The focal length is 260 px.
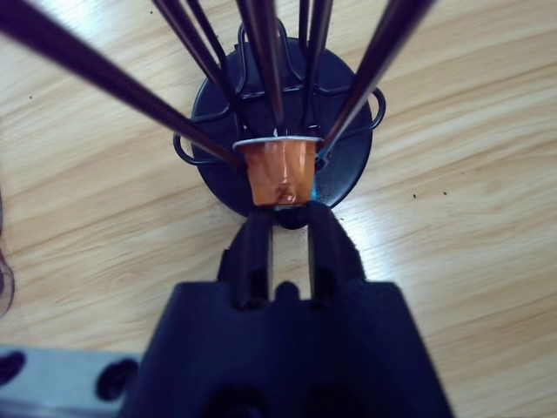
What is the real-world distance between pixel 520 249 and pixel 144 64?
0.27m

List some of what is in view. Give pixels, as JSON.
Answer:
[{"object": "black wire capsule rack", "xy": [280, 83]}, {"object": "orange capsule", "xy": [279, 178]}]

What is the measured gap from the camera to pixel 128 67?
165mm

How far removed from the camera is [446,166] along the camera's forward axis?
0.533 feet

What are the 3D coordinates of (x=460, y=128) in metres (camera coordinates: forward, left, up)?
(0.160, -0.109, 0.058)

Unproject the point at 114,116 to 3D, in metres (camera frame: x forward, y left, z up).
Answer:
(0.169, 0.113, 0.069)

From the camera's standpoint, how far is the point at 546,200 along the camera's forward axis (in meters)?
0.16

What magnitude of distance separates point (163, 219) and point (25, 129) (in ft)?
0.38

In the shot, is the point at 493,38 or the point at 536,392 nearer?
the point at 493,38

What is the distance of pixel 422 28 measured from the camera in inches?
6.11

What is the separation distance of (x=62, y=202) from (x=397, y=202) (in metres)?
0.23

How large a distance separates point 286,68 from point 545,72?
0.16 meters

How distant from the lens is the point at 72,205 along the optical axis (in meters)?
0.18

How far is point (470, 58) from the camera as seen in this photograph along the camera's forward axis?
0.510 ft

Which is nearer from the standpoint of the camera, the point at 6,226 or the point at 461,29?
the point at 461,29

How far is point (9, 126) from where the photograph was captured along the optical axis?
0.566 ft

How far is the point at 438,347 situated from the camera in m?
0.17
